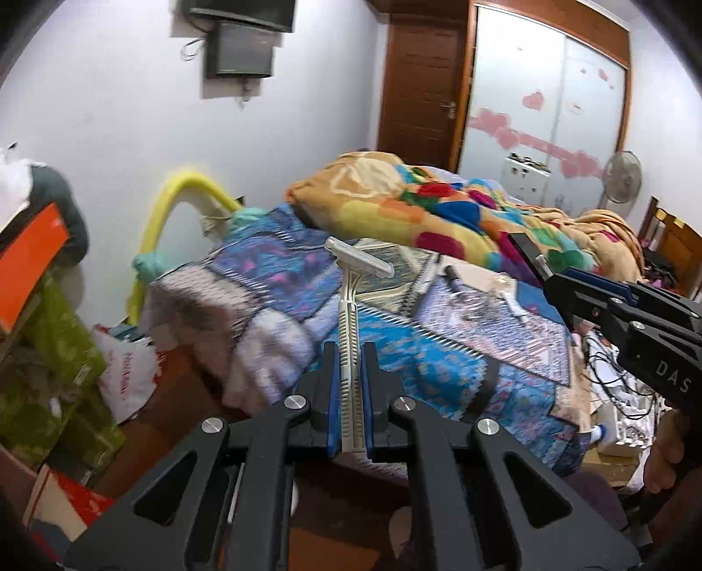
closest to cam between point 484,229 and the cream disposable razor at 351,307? The cream disposable razor at 351,307.
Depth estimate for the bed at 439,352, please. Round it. About 40 cm.
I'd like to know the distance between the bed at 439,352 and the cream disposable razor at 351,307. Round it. About 31 cm.
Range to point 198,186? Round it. About 100 cm.
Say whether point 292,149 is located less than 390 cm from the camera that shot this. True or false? True.
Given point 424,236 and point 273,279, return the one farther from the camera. Point 424,236.
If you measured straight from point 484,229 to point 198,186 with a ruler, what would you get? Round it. About 113 cm.
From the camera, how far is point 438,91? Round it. About 216 cm.
